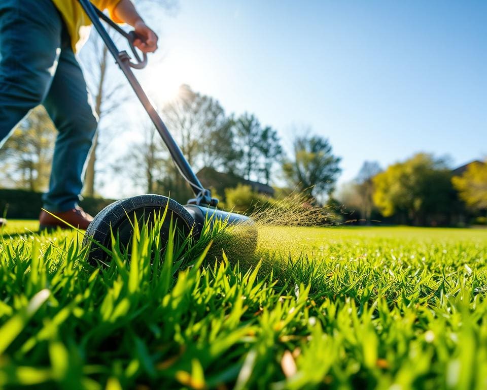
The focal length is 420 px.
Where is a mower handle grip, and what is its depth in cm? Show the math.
Position in the image: (134, 52)
Edge pixels: (131, 31), (140, 68)
Span in the image = √((140 − 131)² + (68 − 31)²) = 38 px
Physical span ≈ 16.5 cm
Distance from the camera = focal length × physical span ÷ span in the image = 420 × 16.5 ÷ 38 = 182.4 cm
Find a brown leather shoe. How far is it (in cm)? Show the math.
Position in the image: (67, 217)
Edge pixels: (39, 221), (92, 218)
Span in the image = √((92 − 39)² + (221 − 218)²) = 53 px
Physical span ≈ 25.3 cm
Distance from the camera = focal length × physical span ÷ span in the image = 420 × 25.3 ÷ 53 = 200.5 cm
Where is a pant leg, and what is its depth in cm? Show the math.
Position in the image: (69, 129)
Edge pixels: (66, 210), (67, 36)
Span in the image = √((67 − 66)² + (210 − 36)²) = 174 px
Physical span ≈ 81.0 cm
Distance from the camera = focal length × physical span ÷ span in the image = 420 × 81.0 ÷ 174 = 195.5 cm
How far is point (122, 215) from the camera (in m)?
1.174
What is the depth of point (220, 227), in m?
1.297
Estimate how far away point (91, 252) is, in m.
1.139
